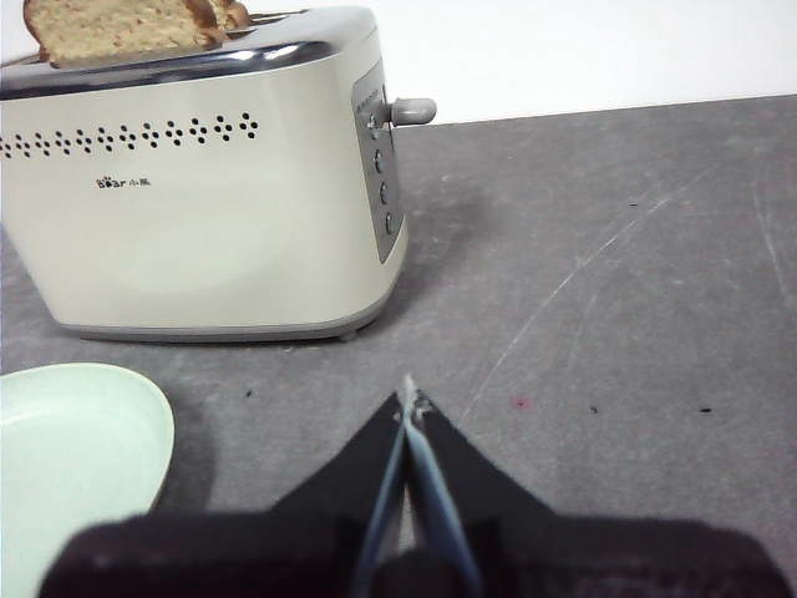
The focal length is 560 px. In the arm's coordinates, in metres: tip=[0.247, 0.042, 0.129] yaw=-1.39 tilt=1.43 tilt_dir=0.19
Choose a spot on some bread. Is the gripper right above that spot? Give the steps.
Bread: at (72, 30)
Going straight down, the gripper lands: below the image
Error right in the image ≈ -0.169 m
Error up in the image ≈ 0.225 m
Image right, in the arm's axes = (cos(yaw), sin(yaw)) = (cos(-1.39), sin(-1.39)) = (0.180, -0.984)
Image up, in the arm's axes = (-sin(yaw), cos(yaw)) = (0.984, 0.180)
Move = error right × image right + error up × image up = -0.169 × (0.180, -0.984) + 0.225 × (0.984, 0.180) = (0.191, 0.207) m
Target = tip + move = (0.247, 0.042) + (0.191, 0.207) = (0.438, 0.249) m
Distance to move = √(0.191² + 0.207²) = 0.282 m
Lined up (within 0.02 m)? 0.282 ≥ 0.02, so no
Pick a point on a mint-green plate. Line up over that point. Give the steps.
Mint-green plate: at (87, 426)
Going straight down, the gripper lands: below the image
Error right in the image ≈ -0.192 m
Error up in the image ≈ 0.138 m
Image right, in the arm's axes = (cos(yaw), sin(yaw)) = (cos(-1.39), sin(-1.39)) = (0.180, -0.984)
Image up, in the arm's axes = (-sin(yaw), cos(yaw)) = (0.984, 0.180)
Move = error right × image right + error up × image up = -0.192 × (0.180, -0.984) + 0.138 × (0.984, 0.180) = (0.101, 0.214) m
Target = tip + move = (0.247, 0.042) + (0.101, 0.214) = (0.348, 0.256) m
Distance to move = √(0.101² + 0.214²) = 0.237 m
Lined up before the move (within 0.02 m)? 0.237 ≥ 0.02, so no
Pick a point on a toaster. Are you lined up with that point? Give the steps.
Toaster: at (197, 193)
Going straight down, the gripper lands: below the image
Error right in the image ≈ -0.114 m
Error up in the image ≈ 0.189 m
Image right, in the arm's axes = (cos(yaw), sin(yaw)) = (cos(-1.39), sin(-1.39)) = (0.180, -0.984)
Image up, in the arm's axes = (-sin(yaw), cos(yaw)) = (0.984, 0.180)
Move = error right × image right + error up × image up = -0.114 × (0.180, -0.984) + 0.189 × (0.984, 0.180) = (0.165, 0.146) m
Target = tip + move = (0.247, 0.042) + (0.165, 0.146) = (0.412, 0.188) m
Distance to move = √(0.165² + 0.146²) = 0.220 m
Lined up (within 0.02 m)? 0.220 ≥ 0.02, so no
